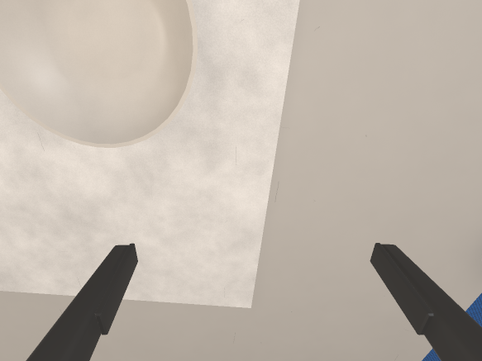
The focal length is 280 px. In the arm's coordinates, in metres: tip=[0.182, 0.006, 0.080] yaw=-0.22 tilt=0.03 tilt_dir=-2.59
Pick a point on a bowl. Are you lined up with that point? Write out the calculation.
Bowl: pixel (89, 63)
Going straight down, the gripper lands at: (245, 137)
Offset right in the picture ≈ -0.121 m
Offset up in the picture ≈ 0.061 m
Picture right, in the arm's axes = (cos(yaw), sin(yaw)) = (cos(-0.22), sin(-0.22)) = (0.976, -0.218)
Picture up, in the arm's axes = (-sin(yaw), cos(yaw)) = (0.218, 0.976)
Move = offset right × picture right + offset up × picture up = -0.121 × (0.976, -0.218) + 0.061 × (0.218, 0.976) = (-0.105, 0.086) m
Goal = tip + move = (0.182, 0.006) + (-0.105, 0.086) = (0.077, 0.092) m
Length of the move = √((-0.105)² + 0.086²) = 0.136 m
Lined up (within 0.02 m)? 0.136 ≥ 0.02, so no
